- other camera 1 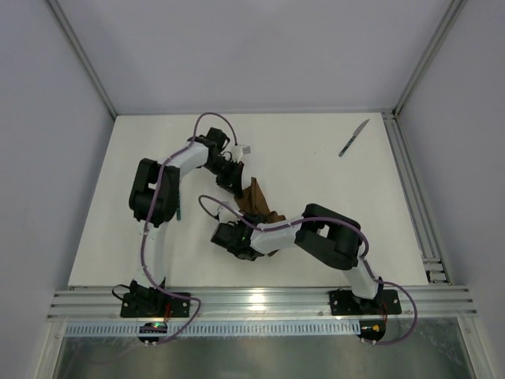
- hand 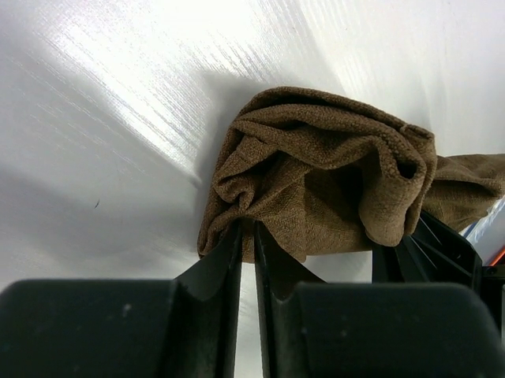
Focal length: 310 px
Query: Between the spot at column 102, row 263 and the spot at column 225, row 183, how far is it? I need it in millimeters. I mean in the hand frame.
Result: about 60mm
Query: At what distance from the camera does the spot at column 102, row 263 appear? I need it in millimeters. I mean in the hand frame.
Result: about 125mm
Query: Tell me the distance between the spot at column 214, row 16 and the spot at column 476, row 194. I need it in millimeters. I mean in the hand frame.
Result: about 184mm
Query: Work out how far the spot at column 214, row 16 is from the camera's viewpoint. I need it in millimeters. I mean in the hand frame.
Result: about 111mm
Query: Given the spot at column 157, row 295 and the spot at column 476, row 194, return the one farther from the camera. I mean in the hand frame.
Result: the spot at column 476, row 194
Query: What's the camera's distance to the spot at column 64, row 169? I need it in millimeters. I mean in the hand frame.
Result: about 103mm
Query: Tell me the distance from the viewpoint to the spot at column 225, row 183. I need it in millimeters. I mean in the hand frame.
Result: about 134mm
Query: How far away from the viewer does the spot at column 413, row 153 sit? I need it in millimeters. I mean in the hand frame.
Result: about 125mm
